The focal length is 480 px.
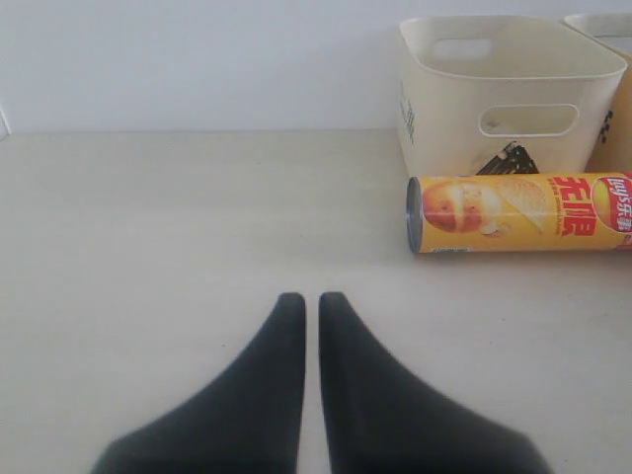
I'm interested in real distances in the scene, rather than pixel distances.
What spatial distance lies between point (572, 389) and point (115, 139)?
602mm

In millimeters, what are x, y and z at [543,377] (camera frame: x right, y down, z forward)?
(154, 109, 329)

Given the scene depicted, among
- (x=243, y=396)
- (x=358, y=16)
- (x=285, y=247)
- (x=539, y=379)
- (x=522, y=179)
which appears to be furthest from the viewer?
(x=358, y=16)

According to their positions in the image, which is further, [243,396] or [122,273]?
[122,273]

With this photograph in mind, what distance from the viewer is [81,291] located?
0.410 meters

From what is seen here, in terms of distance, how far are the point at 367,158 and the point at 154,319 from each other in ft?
1.095

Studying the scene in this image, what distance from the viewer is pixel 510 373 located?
331 mm

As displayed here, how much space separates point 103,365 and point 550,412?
0.979 ft

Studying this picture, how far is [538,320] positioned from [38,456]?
0.349m

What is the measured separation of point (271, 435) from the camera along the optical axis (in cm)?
5.7

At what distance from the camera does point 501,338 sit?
35.8 centimetres

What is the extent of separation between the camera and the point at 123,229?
486mm

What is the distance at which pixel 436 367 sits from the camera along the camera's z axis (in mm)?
337

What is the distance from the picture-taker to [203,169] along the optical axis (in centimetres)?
59.1

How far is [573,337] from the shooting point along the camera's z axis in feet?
1.174

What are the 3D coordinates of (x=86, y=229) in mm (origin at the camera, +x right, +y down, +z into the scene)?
(-226, 14, 487)

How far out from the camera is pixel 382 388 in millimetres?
73

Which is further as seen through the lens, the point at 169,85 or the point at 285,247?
the point at 169,85

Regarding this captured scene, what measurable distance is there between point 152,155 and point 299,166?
193 mm

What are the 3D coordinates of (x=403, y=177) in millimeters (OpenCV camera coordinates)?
(104, -44, 564)

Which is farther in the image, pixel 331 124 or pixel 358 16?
pixel 331 124

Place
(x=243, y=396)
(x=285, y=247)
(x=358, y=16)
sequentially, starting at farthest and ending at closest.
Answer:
(x=358, y=16)
(x=285, y=247)
(x=243, y=396)

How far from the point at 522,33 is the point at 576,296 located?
0.350 metres
